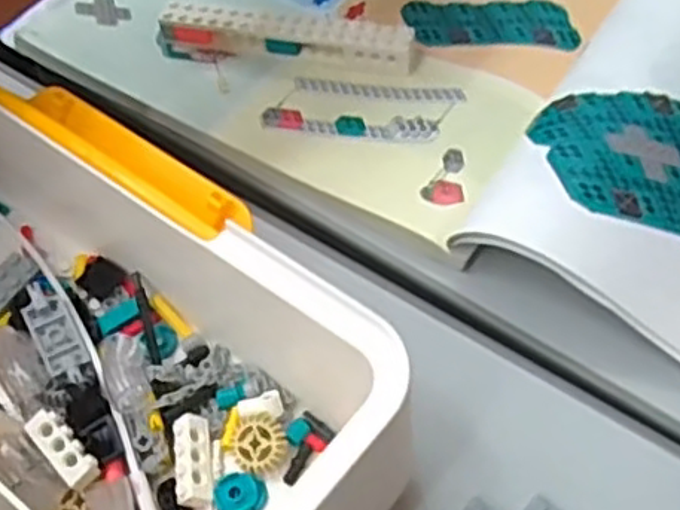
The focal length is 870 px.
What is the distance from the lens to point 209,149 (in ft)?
1.352

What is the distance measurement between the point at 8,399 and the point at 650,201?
10.22 inches

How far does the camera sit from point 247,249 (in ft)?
0.924

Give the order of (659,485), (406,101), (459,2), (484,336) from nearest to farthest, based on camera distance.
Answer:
(659,485) < (484,336) < (406,101) < (459,2)

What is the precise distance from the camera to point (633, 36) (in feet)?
1.279

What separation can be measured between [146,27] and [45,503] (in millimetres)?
266

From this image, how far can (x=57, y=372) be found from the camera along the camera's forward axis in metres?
0.327

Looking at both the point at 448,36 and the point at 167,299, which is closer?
the point at 167,299

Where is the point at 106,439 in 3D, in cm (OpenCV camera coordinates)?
(-8.4, 6.6, 30.8)

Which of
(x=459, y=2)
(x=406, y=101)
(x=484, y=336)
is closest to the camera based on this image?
(x=484, y=336)

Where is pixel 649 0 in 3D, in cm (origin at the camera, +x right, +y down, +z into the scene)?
(14.1, -11.6, 40.3)

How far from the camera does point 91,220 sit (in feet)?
1.209

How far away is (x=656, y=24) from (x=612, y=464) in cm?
19.9

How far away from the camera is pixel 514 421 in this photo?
12.80 inches

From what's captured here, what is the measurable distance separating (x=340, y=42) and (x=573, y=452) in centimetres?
22.3

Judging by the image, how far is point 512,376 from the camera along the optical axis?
33.7cm

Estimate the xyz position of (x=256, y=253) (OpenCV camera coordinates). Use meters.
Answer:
(-0.027, 0.000, 0.280)

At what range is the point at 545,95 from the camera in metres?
0.401

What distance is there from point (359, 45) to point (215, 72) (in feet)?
0.243

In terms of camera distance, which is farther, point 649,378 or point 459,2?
point 459,2

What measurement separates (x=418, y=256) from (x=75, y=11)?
0.244 meters

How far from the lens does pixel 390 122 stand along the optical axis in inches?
16.08
